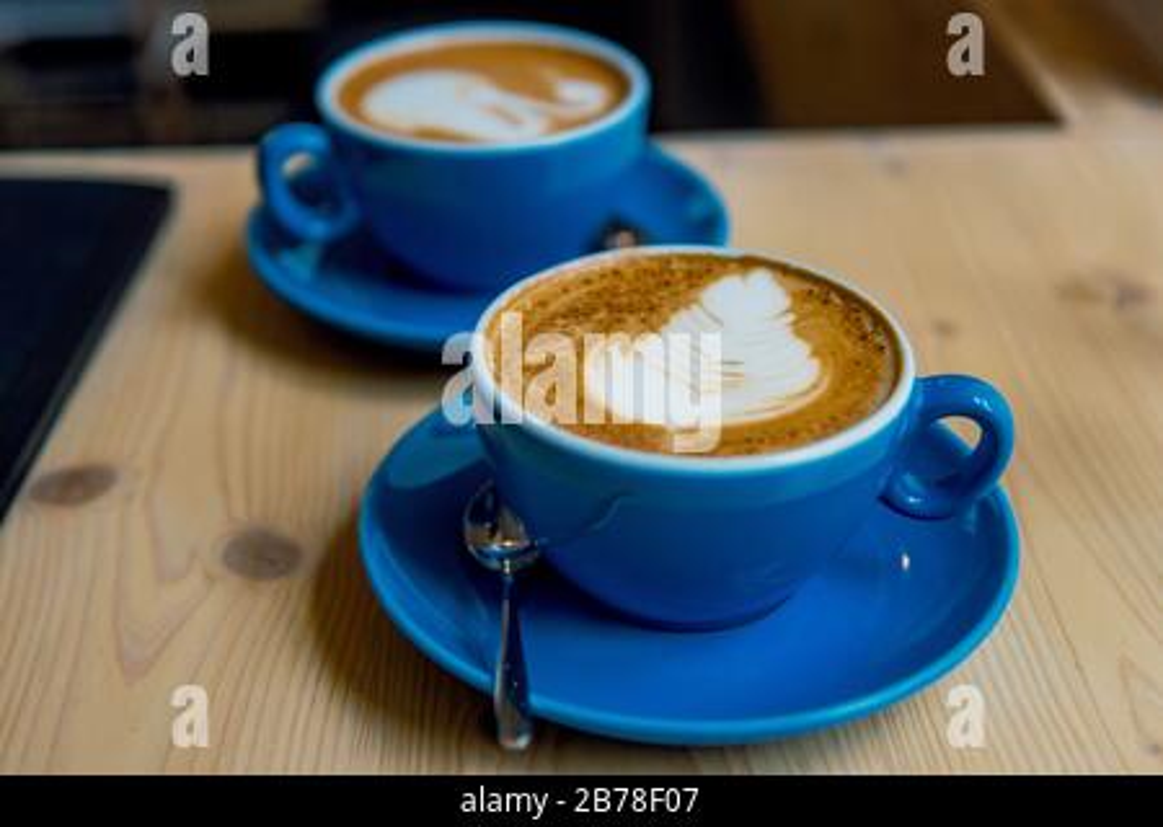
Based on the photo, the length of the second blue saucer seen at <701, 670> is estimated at 149 mm.
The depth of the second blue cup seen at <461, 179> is 635 mm.
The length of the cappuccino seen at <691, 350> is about 102 mm.
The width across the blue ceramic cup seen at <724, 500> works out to 115 mm.
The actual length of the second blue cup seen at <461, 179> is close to 116 mm.
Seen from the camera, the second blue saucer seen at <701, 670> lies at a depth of 502 mm.
